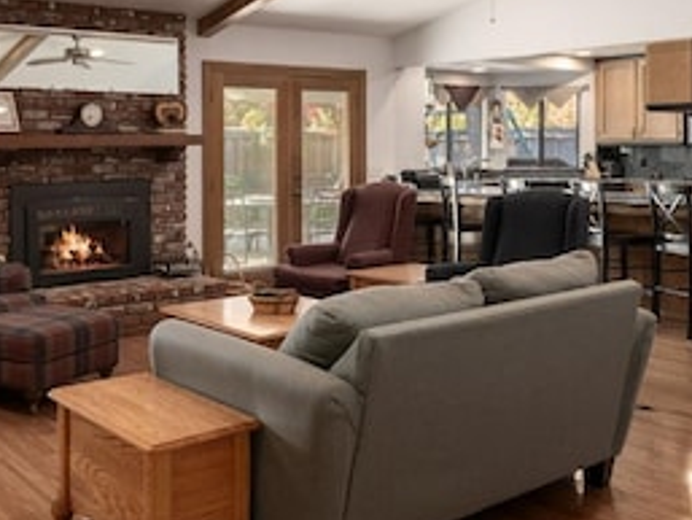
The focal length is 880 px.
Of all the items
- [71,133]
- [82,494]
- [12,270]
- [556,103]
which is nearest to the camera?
[82,494]

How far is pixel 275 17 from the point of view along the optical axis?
7845 millimetres

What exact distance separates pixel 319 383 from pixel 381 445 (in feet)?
0.93

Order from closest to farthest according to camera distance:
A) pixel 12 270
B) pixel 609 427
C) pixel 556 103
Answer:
pixel 609 427 → pixel 12 270 → pixel 556 103

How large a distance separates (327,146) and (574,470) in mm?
5639

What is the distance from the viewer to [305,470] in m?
2.63

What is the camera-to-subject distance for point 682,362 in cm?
591

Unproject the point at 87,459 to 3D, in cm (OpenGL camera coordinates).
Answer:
(-84, -64, -283)

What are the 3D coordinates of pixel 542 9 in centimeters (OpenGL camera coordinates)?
(164, 216, -780)

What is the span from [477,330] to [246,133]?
18.1ft

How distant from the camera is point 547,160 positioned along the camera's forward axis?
1153cm

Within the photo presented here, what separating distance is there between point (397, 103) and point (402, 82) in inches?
9.0

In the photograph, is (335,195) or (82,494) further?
(335,195)

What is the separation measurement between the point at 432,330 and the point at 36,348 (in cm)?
243

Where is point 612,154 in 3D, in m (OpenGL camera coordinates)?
(2.71, 1.14, -9.85)

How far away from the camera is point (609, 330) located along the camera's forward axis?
3493mm

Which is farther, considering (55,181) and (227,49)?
(227,49)

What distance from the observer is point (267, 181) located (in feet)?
27.3

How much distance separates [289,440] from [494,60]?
6.44 m

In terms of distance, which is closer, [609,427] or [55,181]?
[609,427]

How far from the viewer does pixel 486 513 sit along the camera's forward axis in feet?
11.6

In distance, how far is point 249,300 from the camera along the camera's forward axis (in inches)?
177

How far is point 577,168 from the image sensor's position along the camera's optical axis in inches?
422
